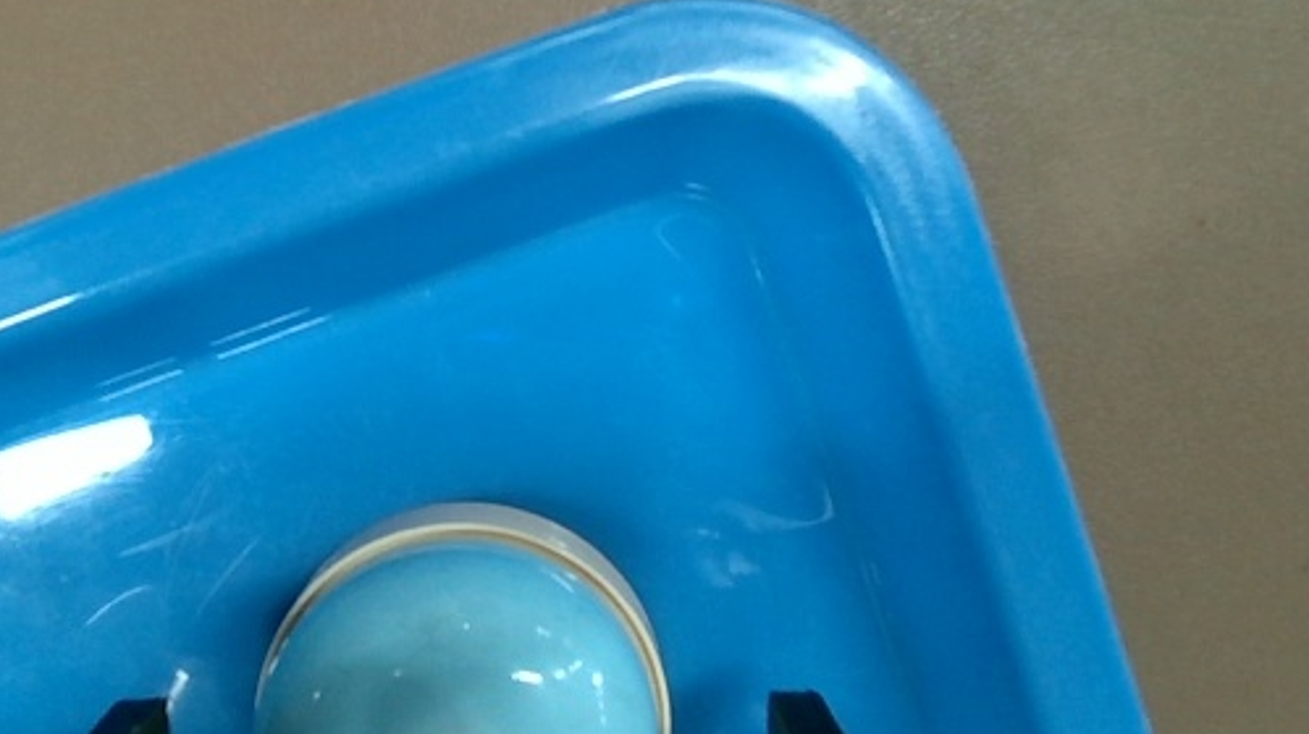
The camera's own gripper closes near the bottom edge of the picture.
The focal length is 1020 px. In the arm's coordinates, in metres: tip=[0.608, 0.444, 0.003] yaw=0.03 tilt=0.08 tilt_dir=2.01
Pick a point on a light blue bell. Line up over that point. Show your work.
Light blue bell: pixel (478, 656)
Going straight down, the gripper lands at: (468, 714)
Offset right in the picture ≈ 0.005 m
Offset up in the picture ≈ 0.019 m
Picture right, in the arm's axes = (cos(yaw), sin(yaw)) = (cos(0.03), sin(0.03)) = (1.000, 0.030)
Picture up, in the arm's axes = (-sin(yaw), cos(yaw)) = (-0.030, 1.000)
Move = offset right · picture right + offset up · picture up = 0.005 · (1.000, 0.030) + 0.019 · (-0.030, 1.000) = (0.004, 0.019) m
New position = tip + move = (0.608, 0.444) + (0.004, 0.019) = (0.612, 0.463) m
Distance to move = √(0.004² + 0.019²) = 0.019 m
Lined up before the move (within 0.02 m)? 0.019 < 0.02, so yes
